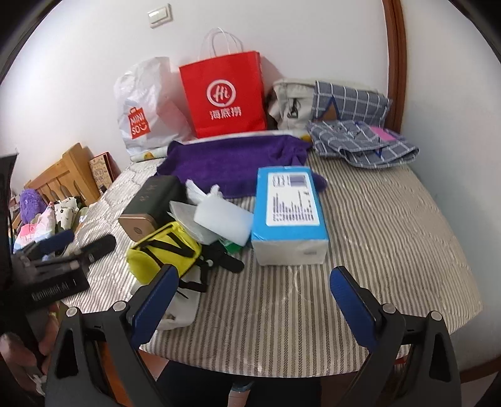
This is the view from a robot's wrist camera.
Out of the blue tissue box and the striped bed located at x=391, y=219, the one further from the camera is the striped bed.
In reality, the blue tissue box is nine centimetres wide.
The actual distance between the striped bed and the blue tissue box located at x=290, y=213 is close to twenty-one centimetres.
